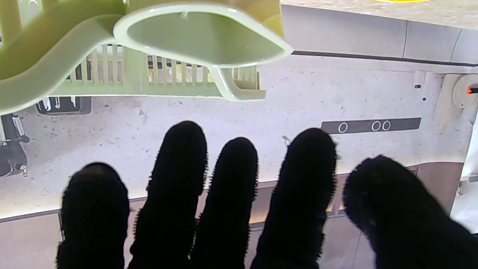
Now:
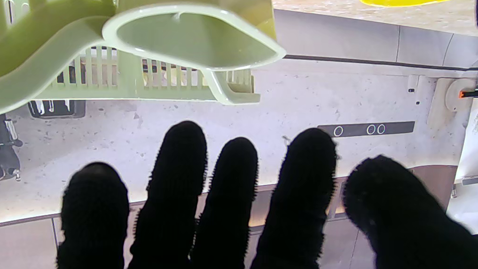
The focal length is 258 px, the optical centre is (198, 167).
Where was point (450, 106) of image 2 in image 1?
[458, 102]
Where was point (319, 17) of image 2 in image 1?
[325, 12]
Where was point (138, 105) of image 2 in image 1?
[143, 101]
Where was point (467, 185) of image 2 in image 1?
[474, 182]
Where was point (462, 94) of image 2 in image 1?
[469, 90]
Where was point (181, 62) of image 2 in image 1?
[188, 60]
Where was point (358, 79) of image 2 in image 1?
[364, 75]
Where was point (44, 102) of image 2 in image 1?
[51, 98]
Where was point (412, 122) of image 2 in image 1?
[418, 119]
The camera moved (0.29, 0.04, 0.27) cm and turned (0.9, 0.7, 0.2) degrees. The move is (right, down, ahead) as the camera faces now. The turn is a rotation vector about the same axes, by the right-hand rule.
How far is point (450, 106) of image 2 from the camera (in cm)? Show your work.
Same point in image 1: (458, 102)
Lens distortion: too large to triangulate
Depth ≈ 86.6 cm
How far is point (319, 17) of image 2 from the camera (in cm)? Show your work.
Same point in image 1: (325, 12)
Lens distortion: small
With the camera's turn undone = (325, 12) rotated by (-0.9, -0.7, -0.2) degrees = (319, 18)
Disparity in y = 18 - 17 = 1 px, too small to triangulate
Depth ≈ 61.6 cm
